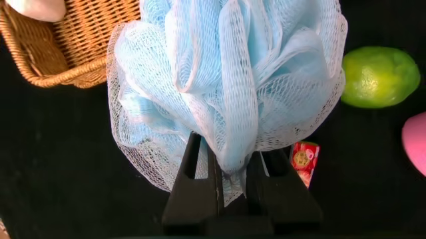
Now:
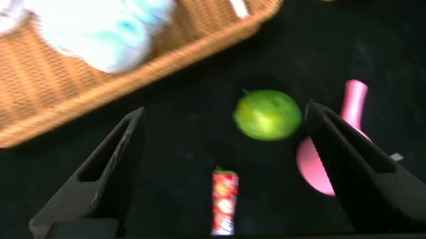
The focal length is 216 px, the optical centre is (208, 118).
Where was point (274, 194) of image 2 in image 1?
[359, 176]
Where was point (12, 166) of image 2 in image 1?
[89, 110]
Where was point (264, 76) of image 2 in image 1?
[368, 34]
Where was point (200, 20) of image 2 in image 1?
out of view
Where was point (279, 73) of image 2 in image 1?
[389, 31]
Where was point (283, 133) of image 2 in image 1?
[395, 100]
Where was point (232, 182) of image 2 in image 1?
[313, 153]
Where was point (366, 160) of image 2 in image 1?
on the gripper
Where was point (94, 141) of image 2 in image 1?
hidden
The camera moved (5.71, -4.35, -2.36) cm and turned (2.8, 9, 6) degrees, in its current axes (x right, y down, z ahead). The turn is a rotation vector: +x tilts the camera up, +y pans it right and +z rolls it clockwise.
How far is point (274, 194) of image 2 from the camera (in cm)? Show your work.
Same point in image 1: (359, 176)
Lens distortion: small
Without the rotation = (359, 176) rotated by (-2.8, -9, -6) degrees = (320, 168)
Shift in x = 320 - 274 = 46 px
Pixels from centre = 320 - 208 = 112 px
Depth = (focal length * move right - pixels from centre * move ahead) / shift = (216 * 5.71 - 112 * (-2.36)) / 46 = (1233.36 - (-264.32)) / 46 = 1497.68 / 46 = 32.6 cm
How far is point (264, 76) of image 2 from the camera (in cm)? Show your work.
Same point in image 1: (368, 34)
Lens distortion: small
Without the rotation = (368, 34) rotated by (-2.8, -9, -6) degrees = (311, 40)
Shift in x = 311 - 264 = 47 px
Pixels from centre = 311 - 208 = 103 px
Depth = (focal length * move right - pixels from centre * move ahead) / shift = (216 * 5.71 - 103 * (-2.36)) / 47 = (1233.36 - (-243.08)) / 47 = 1476.44 / 47 = 31.4 cm
